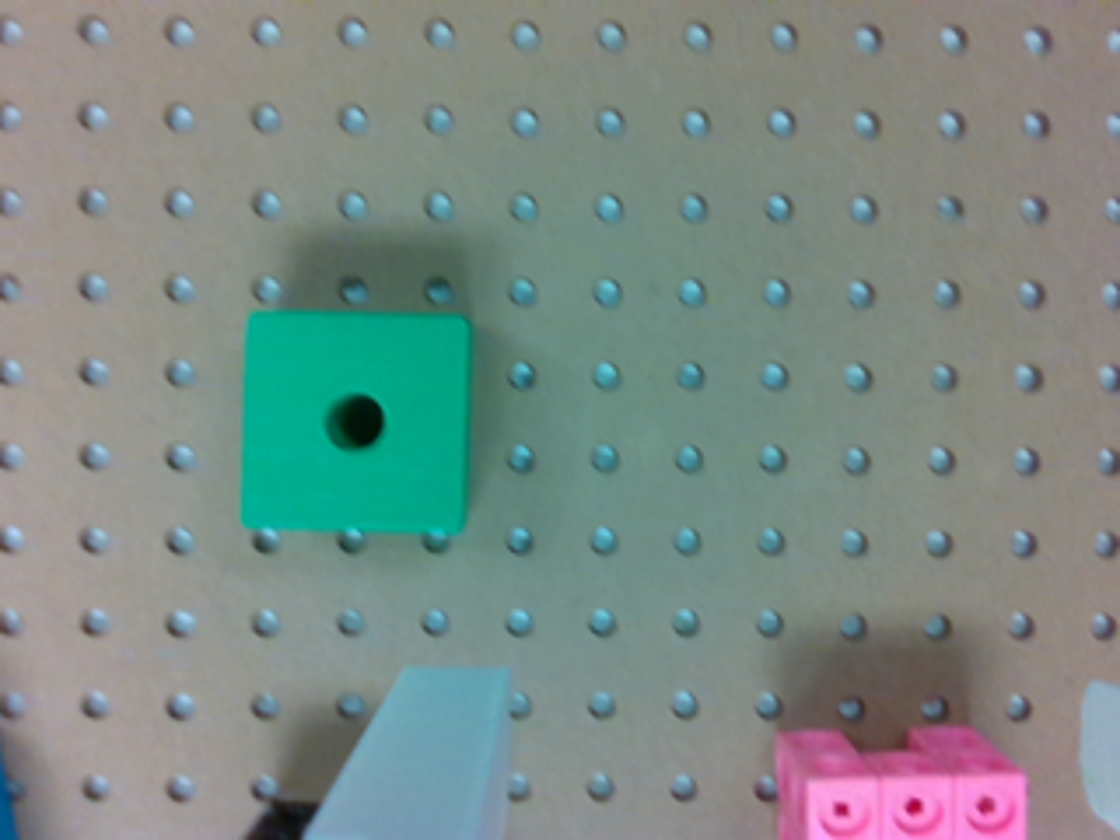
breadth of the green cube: 6 cm
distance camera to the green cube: 30 cm
